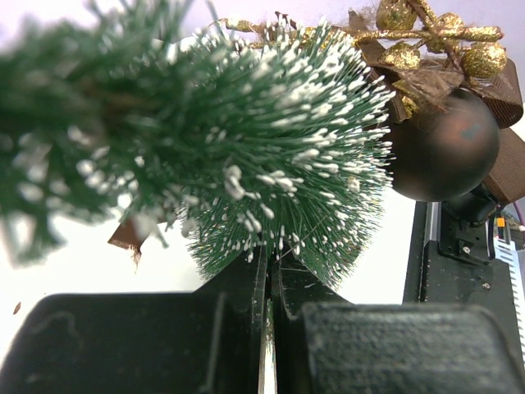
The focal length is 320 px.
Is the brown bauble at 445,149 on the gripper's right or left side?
Right

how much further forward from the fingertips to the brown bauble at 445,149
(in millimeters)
Around 9 mm

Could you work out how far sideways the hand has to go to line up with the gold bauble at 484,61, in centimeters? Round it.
Right by 8 cm

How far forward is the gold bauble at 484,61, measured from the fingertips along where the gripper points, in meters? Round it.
Around 0.04 m

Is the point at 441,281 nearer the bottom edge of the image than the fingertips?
Yes

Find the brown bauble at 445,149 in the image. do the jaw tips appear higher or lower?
Lower

